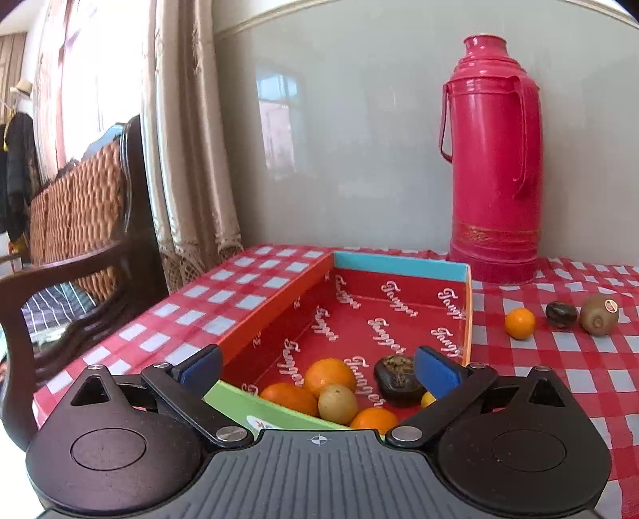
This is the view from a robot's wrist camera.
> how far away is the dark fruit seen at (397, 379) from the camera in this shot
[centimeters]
19.9cm.
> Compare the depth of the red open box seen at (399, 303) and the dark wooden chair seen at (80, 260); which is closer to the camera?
The red open box.
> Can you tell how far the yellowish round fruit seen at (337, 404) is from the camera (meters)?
0.171m.
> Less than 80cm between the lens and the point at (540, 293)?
Yes.
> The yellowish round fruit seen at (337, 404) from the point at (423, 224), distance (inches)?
17.1in.
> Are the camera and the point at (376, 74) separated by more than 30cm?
Yes.
